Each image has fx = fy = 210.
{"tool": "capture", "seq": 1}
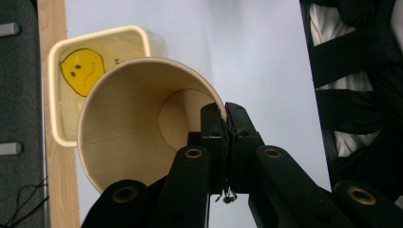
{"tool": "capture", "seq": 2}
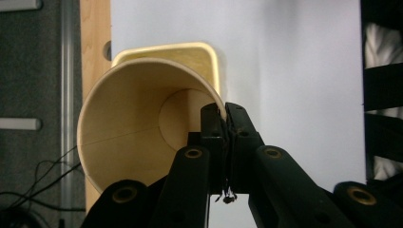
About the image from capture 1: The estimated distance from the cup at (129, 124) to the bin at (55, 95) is 22cm.
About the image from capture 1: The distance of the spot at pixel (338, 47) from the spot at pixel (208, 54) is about 23cm.
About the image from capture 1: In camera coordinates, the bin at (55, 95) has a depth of 30cm.
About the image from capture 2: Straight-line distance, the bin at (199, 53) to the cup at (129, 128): 19cm.
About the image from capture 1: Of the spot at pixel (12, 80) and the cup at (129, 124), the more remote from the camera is the spot at pixel (12, 80).
